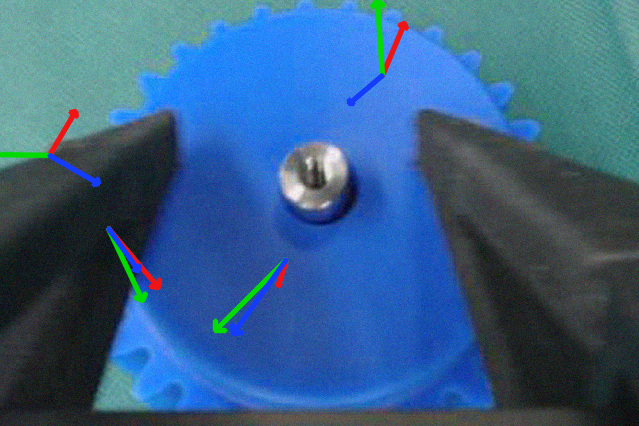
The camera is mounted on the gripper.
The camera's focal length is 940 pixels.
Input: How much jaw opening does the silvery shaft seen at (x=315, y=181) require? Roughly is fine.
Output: Around 1 centimetre across.
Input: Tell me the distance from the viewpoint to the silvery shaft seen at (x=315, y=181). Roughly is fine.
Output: The depth is 15 centimetres.
